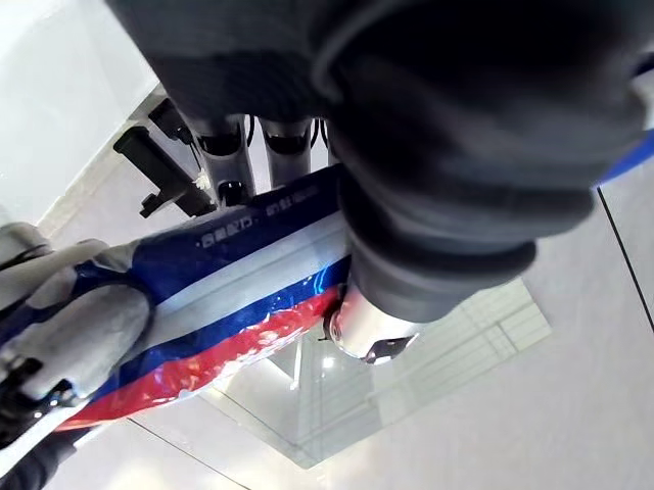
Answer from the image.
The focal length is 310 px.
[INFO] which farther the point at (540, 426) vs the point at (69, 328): the point at (540, 426)
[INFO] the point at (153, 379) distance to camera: 8.6 cm
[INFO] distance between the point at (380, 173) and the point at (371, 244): 2.2 cm
